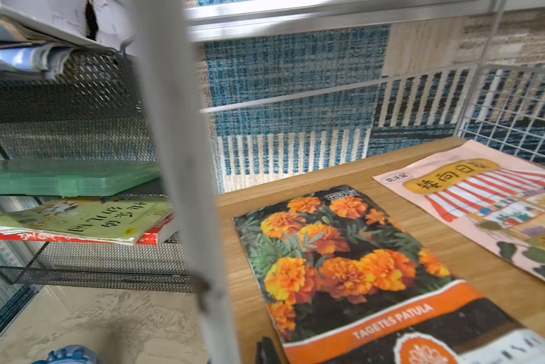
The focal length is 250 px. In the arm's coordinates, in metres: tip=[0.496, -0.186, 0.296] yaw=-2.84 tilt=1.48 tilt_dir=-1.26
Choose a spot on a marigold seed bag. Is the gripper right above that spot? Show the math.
Marigold seed bag: pixel (345, 269)
Spot straight below the gripper: (244, 350)
Offset right in the picture ≈ 0.057 m
Offset up in the picture ≈ 0.051 m
Picture right, in the arm's axes = (cos(yaw), sin(yaw)) = (cos(-2.84), sin(-2.84)) = (-0.955, -0.297)
Picture up, in the arm's axes = (-sin(yaw), cos(yaw)) = (0.297, -0.955)
Move = offset right × picture right + offset up × picture up = 0.057 × (-0.955, -0.297) + 0.051 × (0.297, -0.955) = (-0.039, -0.066) m
New position = tip + move = (0.496, -0.186) + (-0.039, -0.066) = (0.457, -0.252) m
Length of the move = √((-0.039)² + (-0.066)²) = 0.077 m
Lined up (within 0.02 m)? 0.077 ≥ 0.02, so no
